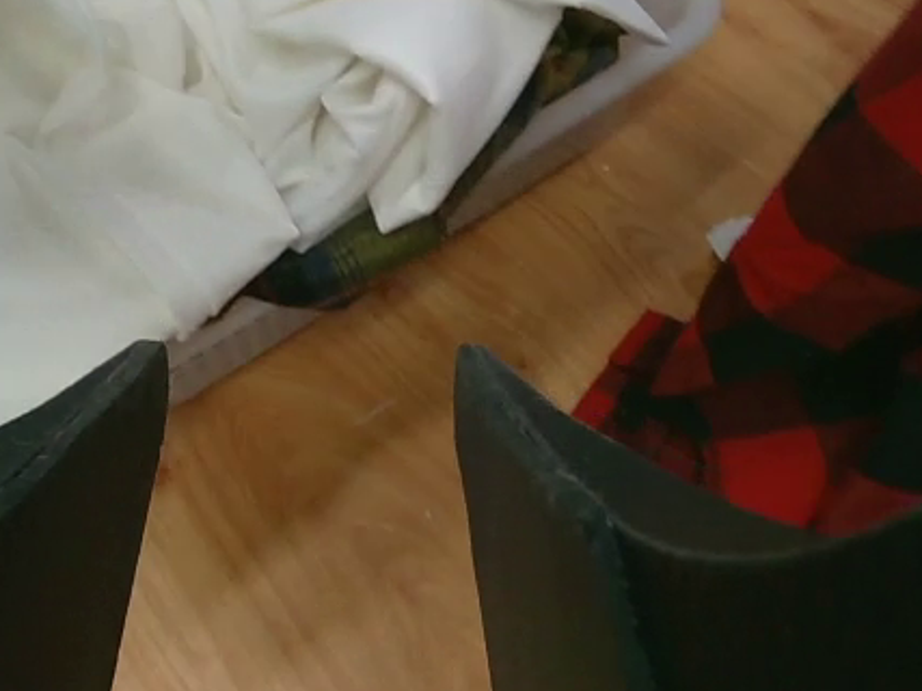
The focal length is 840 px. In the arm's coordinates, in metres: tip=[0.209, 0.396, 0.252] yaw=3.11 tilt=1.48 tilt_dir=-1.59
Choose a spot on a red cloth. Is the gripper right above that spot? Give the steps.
Red cloth: pixel (851, 378)
Spot straight below the gripper: (390, 635)
Offset right in the image ≈ 0.175 m
Offset up in the image ≈ 0.068 m
Image right, in the arm's axes = (cos(yaw), sin(yaw)) = (cos(3.11), sin(3.11)) = (-1.000, 0.032)
Image up, in the arm's axes = (-sin(yaw), cos(yaw)) = (-0.032, -1.000)
Move = offset right × image right + offset up × image up = 0.175 × (-1.000, 0.032) + 0.068 × (-0.032, -1.000) = (-0.177, -0.062) m
Target = tip + move = (0.209, 0.396) + (-0.177, -0.062) = (0.032, 0.334) m
Length of the move = √((-0.177)² + (-0.062)²) = 0.188 m
Lined up (within 0.02 m)? 0.188 ≥ 0.02, so no
